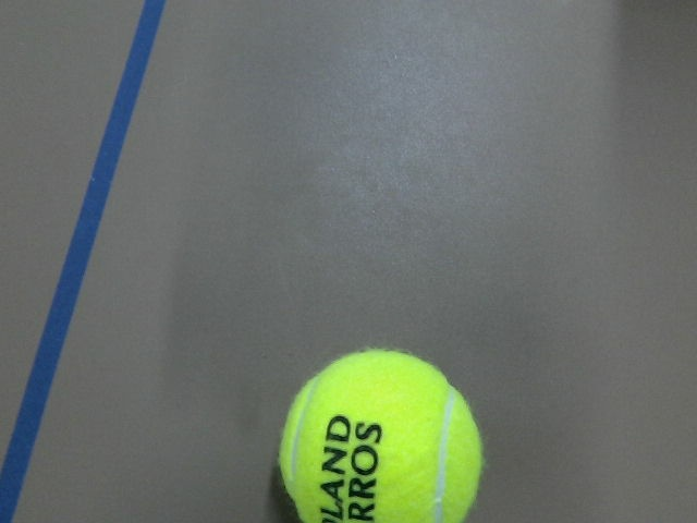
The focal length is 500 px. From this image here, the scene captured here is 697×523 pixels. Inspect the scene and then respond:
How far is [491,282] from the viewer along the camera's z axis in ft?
0.758

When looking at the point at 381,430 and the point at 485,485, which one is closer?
the point at 381,430

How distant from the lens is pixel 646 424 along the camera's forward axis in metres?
0.220

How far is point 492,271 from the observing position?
0.232 m

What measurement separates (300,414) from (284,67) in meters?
0.170

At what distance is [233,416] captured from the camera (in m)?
0.214

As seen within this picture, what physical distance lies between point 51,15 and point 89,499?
0.231 m

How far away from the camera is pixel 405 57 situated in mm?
255

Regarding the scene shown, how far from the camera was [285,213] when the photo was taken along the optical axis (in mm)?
235

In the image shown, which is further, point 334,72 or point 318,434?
point 334,72

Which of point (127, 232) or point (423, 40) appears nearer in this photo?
point (127, 232)

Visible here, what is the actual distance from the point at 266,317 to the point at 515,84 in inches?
6.68

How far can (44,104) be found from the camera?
24.2cm

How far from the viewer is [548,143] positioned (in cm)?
24.8

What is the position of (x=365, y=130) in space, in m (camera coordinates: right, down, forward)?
(0.008, -0.063, 0.246)

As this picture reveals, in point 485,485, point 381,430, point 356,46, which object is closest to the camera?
point 381,430

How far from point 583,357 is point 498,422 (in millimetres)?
49

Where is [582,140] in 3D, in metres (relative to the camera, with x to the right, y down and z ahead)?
(0.116, -0.059, 0.249)

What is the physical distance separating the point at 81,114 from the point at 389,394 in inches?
7.81

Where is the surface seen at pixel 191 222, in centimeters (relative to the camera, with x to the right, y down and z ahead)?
(-7.3, -1.7, 23.2)

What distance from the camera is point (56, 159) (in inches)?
9.29

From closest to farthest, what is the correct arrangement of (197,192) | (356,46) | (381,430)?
(381,430) → (197,192) → (356,46)

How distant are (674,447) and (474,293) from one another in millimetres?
109
